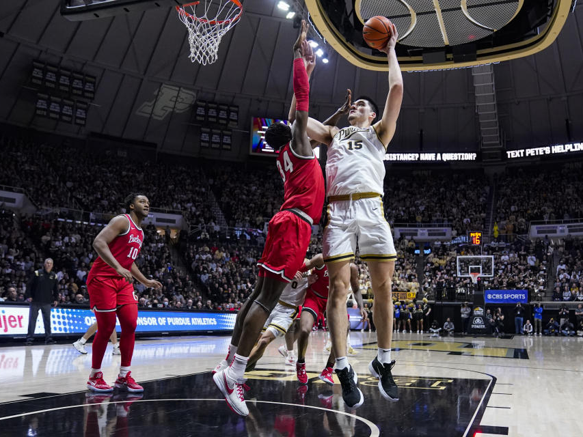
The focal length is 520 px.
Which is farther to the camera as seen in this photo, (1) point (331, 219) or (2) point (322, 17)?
(2) point (322, 17)

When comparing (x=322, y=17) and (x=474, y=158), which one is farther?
(x=474, y=158)

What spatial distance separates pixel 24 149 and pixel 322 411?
26108 millimetres

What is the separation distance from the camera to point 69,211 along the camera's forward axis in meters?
24.4

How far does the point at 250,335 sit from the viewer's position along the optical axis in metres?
4.00

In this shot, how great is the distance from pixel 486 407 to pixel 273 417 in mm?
2099

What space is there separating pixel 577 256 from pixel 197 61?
2180 cm

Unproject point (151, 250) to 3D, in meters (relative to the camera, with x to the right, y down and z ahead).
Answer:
(-6.49, 1.47, 24.15)

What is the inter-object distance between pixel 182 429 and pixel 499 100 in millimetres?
31570

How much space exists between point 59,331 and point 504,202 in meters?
27.5

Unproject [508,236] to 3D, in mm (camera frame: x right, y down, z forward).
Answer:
(12461, 1043, 30283)

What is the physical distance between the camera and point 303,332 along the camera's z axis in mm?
7034

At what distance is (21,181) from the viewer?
79.9ft

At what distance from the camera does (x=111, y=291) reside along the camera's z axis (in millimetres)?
5737

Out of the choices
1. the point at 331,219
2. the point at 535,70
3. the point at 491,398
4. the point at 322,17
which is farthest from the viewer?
the point at 535,70

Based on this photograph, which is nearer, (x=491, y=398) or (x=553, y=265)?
(x=491, y=398)

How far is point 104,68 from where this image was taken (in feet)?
86.9

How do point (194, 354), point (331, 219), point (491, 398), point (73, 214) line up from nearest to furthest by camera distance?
point (331, 219) → point (491, 398) → point (194, 354) → point (73, 214)

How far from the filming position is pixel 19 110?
26407mm

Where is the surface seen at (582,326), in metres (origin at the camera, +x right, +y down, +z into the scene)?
(11.90, 4.40, 21.56)

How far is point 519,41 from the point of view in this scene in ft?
24.2

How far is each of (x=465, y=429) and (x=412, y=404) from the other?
107 centimetres

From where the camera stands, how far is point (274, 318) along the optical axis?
7162 mm
